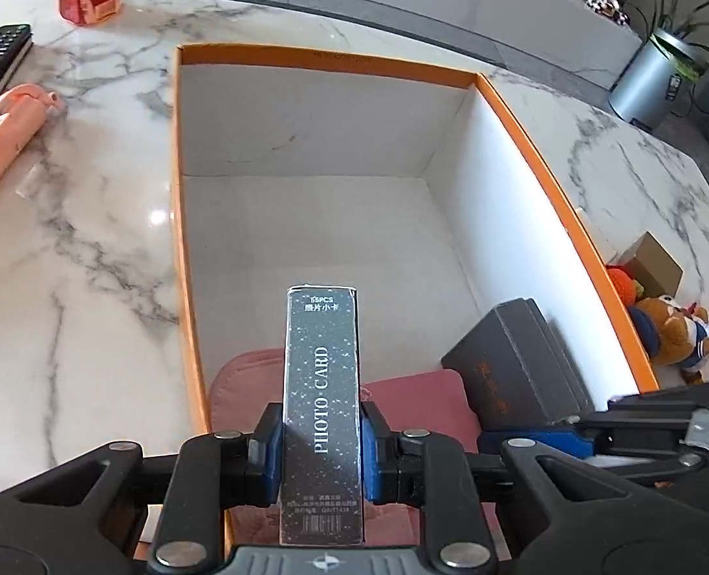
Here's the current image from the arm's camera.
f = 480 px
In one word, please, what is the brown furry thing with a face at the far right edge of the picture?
Toy

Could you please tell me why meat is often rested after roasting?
To help it keep its juices

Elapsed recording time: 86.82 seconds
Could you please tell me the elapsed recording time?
The elapsed recording time is 86.82 seconds.

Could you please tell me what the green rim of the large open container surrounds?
The rim is actually orange, and it surrounds a pale interior with a few items inside.

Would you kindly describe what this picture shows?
A gripper holds a narrow dark box labelled "PHOTO CARD" above a large open box on a marble-patterned surface.

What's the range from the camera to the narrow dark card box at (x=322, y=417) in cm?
About 13.2 cm

